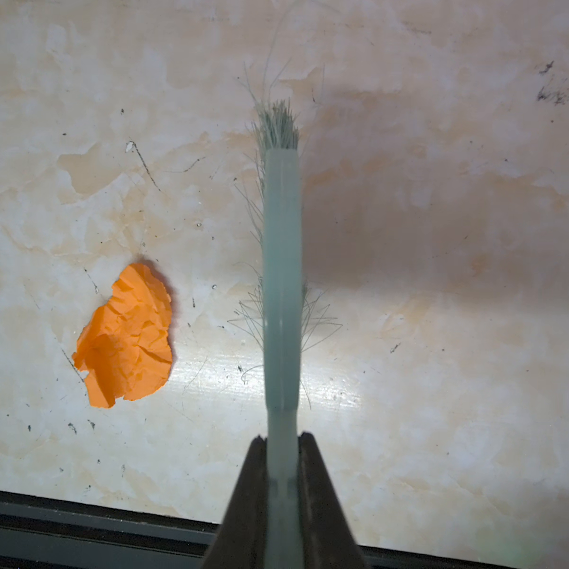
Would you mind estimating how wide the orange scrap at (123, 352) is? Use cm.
I'd say 5.3 centimetres.
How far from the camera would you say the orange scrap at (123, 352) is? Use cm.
21.3 centimetres or so.
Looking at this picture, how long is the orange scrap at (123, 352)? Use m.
About 0.078 metres, I think.
